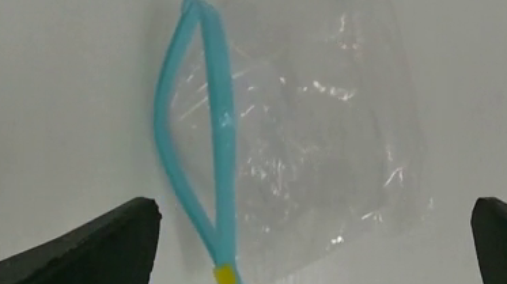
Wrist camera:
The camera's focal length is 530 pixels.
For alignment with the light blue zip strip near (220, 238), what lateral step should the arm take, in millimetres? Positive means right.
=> -70
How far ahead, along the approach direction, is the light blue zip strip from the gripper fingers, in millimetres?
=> 102
